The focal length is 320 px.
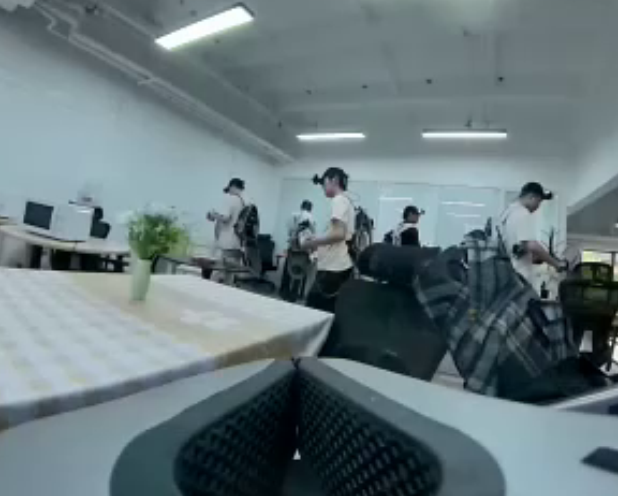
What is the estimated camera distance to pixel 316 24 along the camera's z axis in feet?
14.207

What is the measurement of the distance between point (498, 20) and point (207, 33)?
157.69 inches

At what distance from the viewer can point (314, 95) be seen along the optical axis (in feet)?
22.365

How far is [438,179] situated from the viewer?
718.6 centimetres

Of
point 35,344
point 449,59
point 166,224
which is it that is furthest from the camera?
point 449,59

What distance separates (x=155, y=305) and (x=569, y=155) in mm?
8438

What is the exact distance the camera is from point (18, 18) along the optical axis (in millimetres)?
2728

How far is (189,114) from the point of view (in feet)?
19.193

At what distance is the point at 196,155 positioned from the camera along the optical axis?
6196 millimetres

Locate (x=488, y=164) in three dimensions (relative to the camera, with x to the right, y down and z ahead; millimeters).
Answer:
(4130, -1838, 6789)

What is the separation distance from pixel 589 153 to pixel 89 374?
26.005 ft

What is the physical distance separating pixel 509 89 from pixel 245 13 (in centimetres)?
521.2

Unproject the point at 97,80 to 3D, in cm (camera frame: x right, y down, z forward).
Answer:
(-330.0, -254.8, 406.1)

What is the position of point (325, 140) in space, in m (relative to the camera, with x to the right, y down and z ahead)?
(0.441, -2.828, 8.245)

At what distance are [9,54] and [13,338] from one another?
189.26 inches

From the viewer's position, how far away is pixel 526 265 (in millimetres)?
3181

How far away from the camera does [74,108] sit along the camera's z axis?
3859 mm

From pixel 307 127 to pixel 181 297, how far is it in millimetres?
7656

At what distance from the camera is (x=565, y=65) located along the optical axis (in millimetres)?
4145

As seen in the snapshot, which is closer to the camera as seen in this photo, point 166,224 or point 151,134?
point 166,224

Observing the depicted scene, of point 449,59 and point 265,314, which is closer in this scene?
point 265,314

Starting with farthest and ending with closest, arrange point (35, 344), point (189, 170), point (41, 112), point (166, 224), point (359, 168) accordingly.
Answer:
point (359, 168) → point (189, 170) → point (41, 112) → point (166, 224) → point (35, 344)
